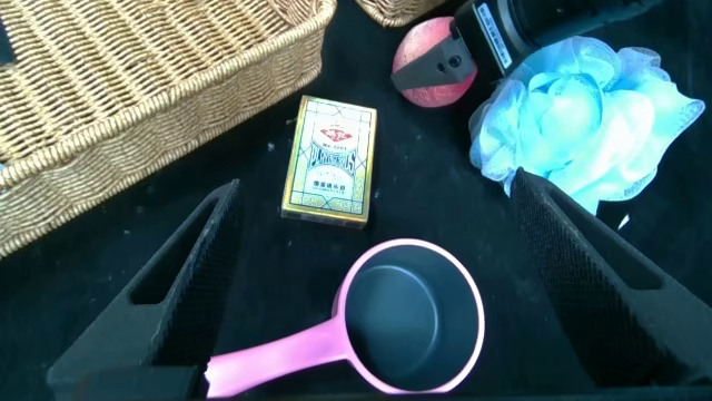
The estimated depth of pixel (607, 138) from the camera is 229 mm.
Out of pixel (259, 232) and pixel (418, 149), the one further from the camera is pixel (418, 149).
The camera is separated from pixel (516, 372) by 253 mm.
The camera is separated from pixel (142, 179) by 252 mm.
